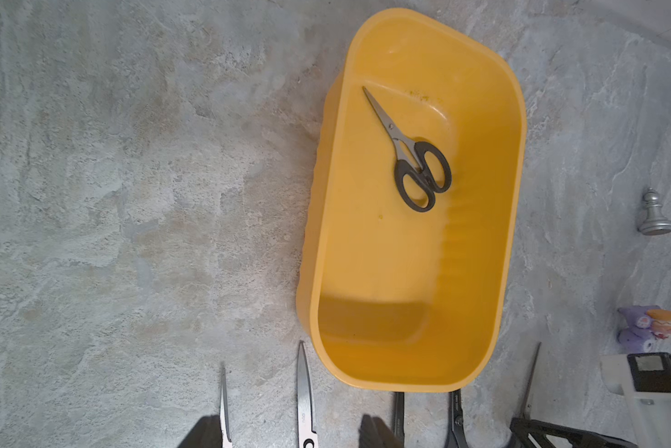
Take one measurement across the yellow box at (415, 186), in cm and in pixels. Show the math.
Physical size ≈ 24.0 cm
Endpoints: (385, 389), (440, 23)
Size in pixels = √((440 − 385)² + (389 − 23)²) = 370 px
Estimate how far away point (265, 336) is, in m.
0.248
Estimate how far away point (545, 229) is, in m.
0.342
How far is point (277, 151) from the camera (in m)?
0.245
